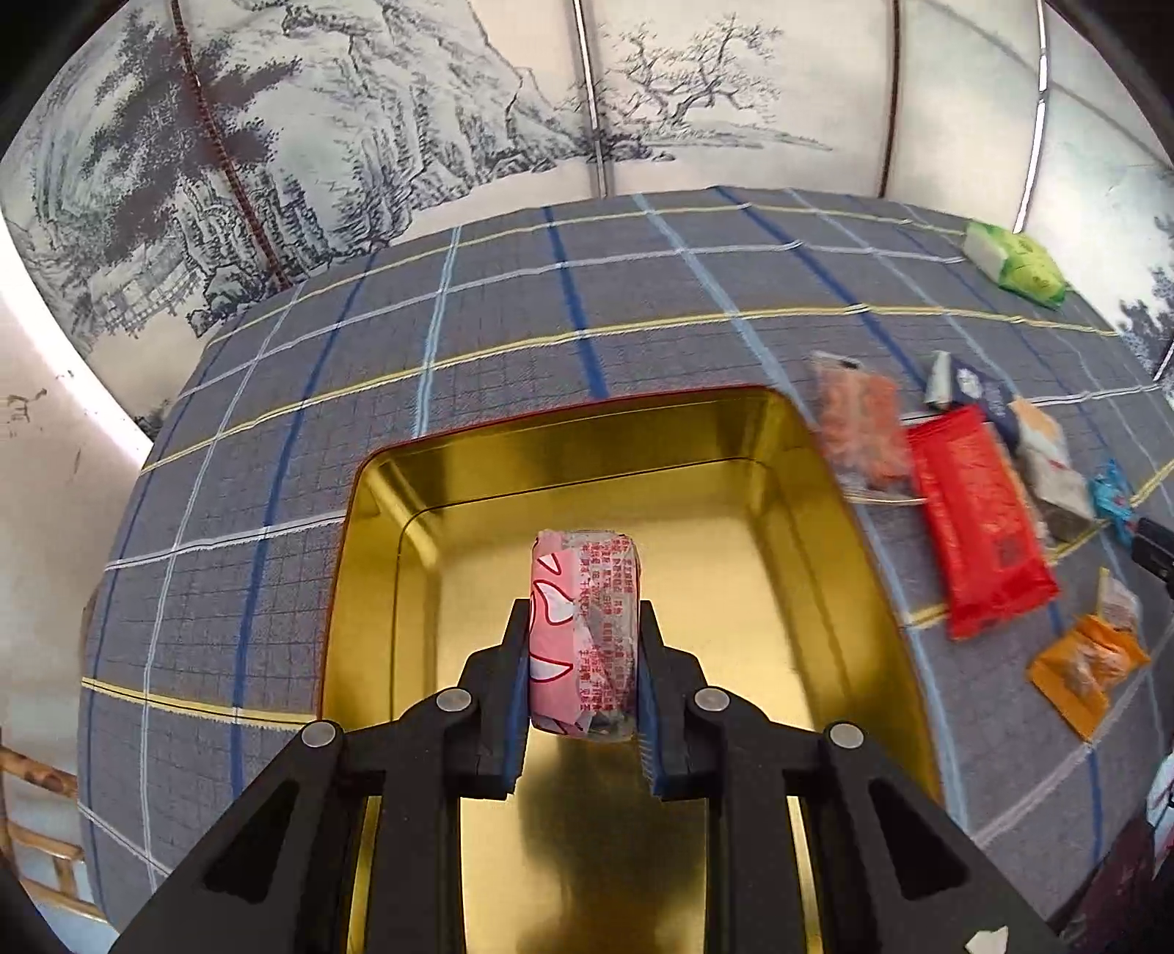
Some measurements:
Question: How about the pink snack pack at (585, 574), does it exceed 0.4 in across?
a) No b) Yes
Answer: b

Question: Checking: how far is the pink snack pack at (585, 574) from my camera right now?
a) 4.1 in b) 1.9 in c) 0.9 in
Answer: a

